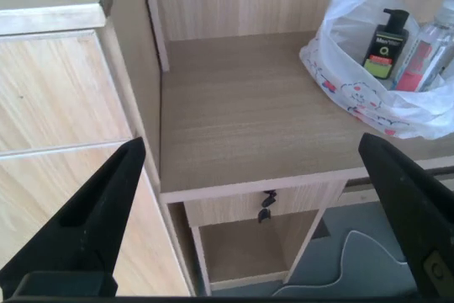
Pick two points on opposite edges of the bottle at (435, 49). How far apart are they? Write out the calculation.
Real span ≈ 5.3 cm
Edge pixels: (416, 39), (448, 56)
Span in pixels = √((448 − 416)² + (56 − 39)²) = 36 px
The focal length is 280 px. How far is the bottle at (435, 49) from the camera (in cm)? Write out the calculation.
Depth = focal length × real span / span in pixels = 280 × 5.3 / 36 = 41.2 cm
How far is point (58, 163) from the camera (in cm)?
33.0
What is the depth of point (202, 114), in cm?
51.5
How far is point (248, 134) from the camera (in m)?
0.482
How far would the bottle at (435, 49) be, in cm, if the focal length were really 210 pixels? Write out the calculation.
Depth = focal length × real span / span in pixels = 210 × 5.3 / 36 = 30.9 cm
